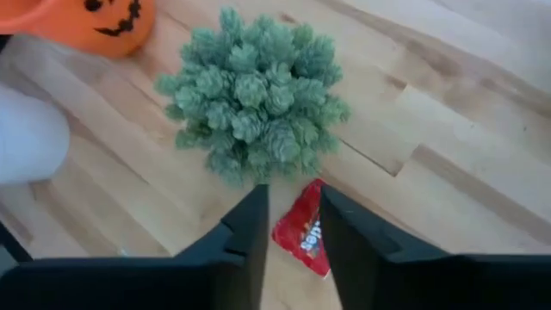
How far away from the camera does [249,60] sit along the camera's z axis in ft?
0.625

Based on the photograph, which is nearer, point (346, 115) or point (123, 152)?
point (346, 115)

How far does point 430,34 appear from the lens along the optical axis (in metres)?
0.289

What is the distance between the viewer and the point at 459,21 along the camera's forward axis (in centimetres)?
28.4

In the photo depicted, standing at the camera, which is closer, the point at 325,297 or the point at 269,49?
the point at 269,49

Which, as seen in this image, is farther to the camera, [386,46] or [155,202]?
[155,202]

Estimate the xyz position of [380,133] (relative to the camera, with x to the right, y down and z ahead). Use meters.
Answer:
(0.110, -0.020, 0.291)

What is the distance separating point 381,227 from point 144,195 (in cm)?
33.7

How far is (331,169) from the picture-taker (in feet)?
0.983

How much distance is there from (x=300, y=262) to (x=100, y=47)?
1.095 ft

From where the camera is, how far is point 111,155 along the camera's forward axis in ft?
1.197

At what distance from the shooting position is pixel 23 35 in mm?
423

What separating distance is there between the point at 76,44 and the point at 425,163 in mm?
389

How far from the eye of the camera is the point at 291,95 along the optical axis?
0.186 m

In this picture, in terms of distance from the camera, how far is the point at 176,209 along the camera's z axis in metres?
0.336

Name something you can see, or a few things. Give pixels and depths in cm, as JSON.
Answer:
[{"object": "red packet", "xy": [306, 229], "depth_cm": 29.3}]

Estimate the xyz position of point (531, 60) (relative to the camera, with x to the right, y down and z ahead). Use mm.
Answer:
(246, -88, 265)

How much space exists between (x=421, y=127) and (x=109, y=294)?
11.93 inches
